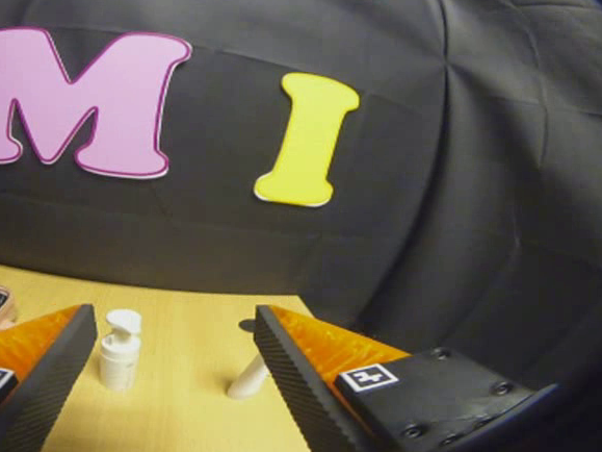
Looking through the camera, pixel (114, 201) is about 44.4 cm away.
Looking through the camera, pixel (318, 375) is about 9.2 cm away.
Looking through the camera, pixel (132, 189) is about 44.8 cm away.
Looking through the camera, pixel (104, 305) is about 47.4 cm away.
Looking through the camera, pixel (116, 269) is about 50.8 cm away.
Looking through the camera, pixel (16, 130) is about 30.9 cm away.
